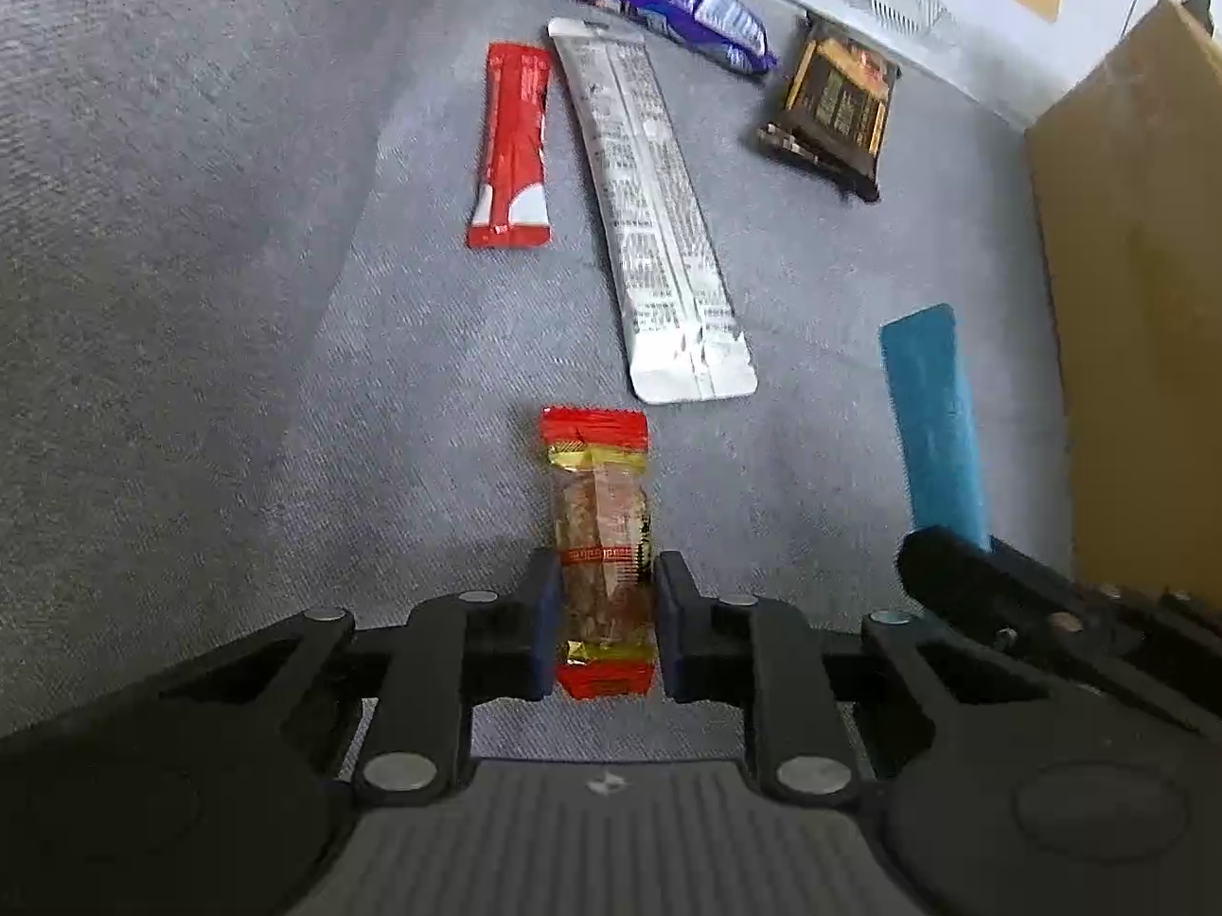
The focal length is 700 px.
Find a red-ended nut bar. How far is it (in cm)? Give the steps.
Pixel: (598, 523)
Edge pixels: (591, 408), (614, 696)
Size in pixels = √((614 - 591)² + (696 - 408)²) = 289 px
Physical size ≈ 6.8 cm
Distance from the camera = focal length × physical size / size in pixels = 700 × 6.8 / 289 = 16.5 cm
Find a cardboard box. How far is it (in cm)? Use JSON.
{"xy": [1199, 381], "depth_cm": 19.8}
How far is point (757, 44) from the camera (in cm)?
25.9
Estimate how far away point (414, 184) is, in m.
0.21
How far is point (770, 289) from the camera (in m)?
0.23
